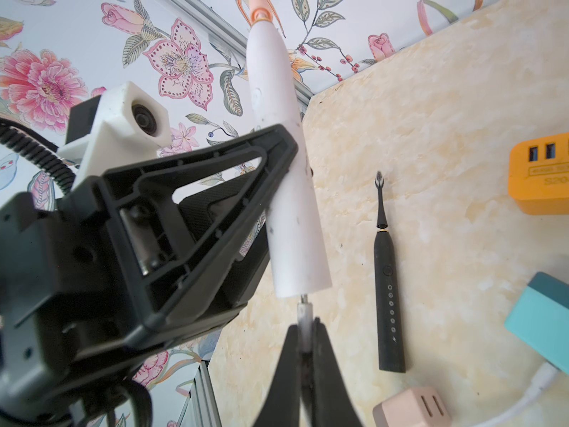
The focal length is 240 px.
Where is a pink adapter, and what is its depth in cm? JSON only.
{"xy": [412, 408], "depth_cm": 18.0}
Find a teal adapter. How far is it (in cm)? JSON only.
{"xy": [564, 323], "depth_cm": 14.3}
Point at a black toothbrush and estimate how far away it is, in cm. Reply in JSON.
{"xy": [387, 274], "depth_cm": 25.7}
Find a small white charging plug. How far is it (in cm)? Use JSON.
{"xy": [304, 313], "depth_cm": 8.6}
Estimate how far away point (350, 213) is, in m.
0.366
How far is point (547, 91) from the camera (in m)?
0.215
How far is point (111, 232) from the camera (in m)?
0.083
